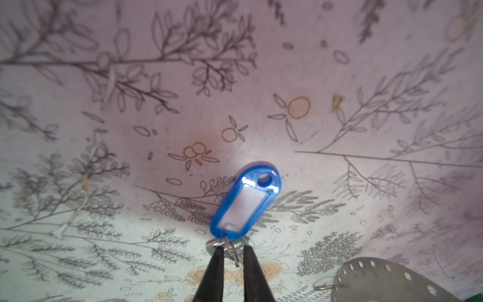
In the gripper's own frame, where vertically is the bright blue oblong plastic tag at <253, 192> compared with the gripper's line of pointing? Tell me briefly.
Approximately 3.8 centimetres up.
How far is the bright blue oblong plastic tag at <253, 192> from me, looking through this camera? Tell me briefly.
Somewhere near 8.0 centimetres.
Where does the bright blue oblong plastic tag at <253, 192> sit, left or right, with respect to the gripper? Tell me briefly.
Pretty sure it's right.
